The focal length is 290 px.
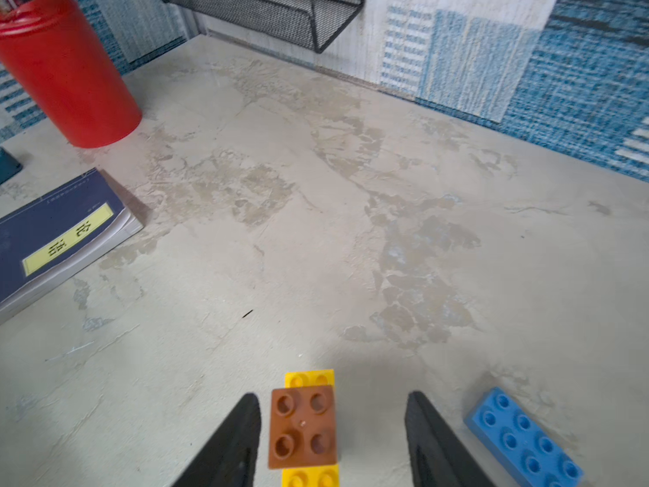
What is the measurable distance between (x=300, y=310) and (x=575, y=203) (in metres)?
0.333

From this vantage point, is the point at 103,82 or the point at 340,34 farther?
the point at 340,34

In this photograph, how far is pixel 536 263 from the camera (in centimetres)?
29.0

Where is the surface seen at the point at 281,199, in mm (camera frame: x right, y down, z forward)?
(-52, -50, 357)

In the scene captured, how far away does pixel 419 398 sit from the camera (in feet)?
0.290

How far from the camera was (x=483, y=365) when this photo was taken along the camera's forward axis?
0.789ft

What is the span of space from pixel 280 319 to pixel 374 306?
0.290 feet

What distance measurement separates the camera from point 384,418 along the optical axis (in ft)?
0.736

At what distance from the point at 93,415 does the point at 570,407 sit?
378mm

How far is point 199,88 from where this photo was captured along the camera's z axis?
0.507m

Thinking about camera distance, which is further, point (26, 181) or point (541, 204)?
point (26, 181)

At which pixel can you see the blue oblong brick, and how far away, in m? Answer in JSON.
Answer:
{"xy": [525, 448], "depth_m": 0.192}

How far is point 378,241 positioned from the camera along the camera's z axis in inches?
12.45

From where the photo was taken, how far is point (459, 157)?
382 mm

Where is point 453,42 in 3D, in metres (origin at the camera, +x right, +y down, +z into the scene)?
(0.177, -0.255, 0.396)

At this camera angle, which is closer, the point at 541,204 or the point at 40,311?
the point at 40,311

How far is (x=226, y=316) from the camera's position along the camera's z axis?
0.914ft

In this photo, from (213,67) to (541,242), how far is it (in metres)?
0.579
